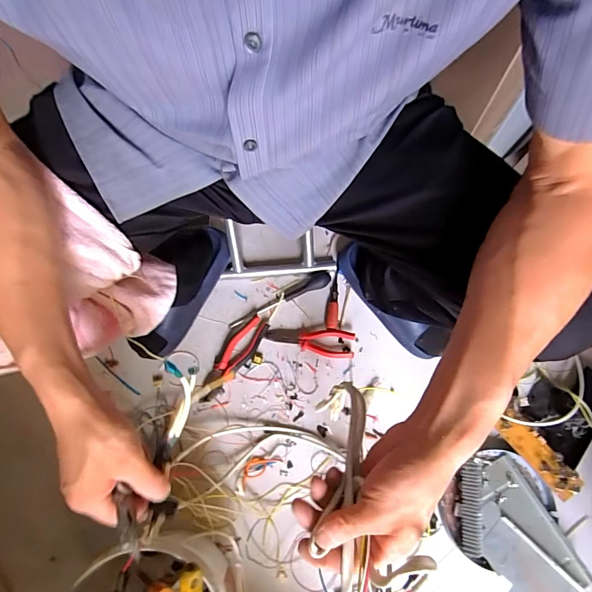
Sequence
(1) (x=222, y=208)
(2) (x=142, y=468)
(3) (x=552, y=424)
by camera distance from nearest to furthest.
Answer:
(2) (x=142, y=468) → (1) (x=222, y=208) → (3) (x=552, y=424)

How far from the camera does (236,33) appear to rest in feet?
0.863

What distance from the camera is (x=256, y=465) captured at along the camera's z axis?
2.258ft

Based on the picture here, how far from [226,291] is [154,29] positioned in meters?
0.567

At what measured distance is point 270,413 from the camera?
0.723 metres

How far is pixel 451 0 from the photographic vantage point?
21.3cm

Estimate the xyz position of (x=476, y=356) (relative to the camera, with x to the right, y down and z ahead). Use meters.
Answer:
(0.141, 0.049, 0.294)

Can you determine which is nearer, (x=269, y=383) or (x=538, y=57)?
(x=538, y=57)

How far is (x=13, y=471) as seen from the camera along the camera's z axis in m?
0.741

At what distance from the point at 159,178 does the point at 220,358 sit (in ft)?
1.299

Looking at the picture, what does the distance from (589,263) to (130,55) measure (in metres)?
0.341

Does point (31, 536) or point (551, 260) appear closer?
point (551, 260)

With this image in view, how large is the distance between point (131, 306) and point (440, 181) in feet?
1.212

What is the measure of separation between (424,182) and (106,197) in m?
0.322

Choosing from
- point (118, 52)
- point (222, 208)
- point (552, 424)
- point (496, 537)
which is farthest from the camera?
point (552, 424)

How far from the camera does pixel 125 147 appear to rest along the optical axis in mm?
425

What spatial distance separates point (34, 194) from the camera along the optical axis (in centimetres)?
35.9

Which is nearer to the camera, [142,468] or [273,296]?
[142,468]

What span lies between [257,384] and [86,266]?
403 mm

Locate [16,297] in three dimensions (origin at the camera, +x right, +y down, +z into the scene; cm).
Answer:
(-22.3, 0.5, 33.1)

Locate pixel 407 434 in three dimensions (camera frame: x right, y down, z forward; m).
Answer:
(0.090, 0.112, 0.297)

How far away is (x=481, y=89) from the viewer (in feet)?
1.830

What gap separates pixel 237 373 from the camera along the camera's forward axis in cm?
75.0
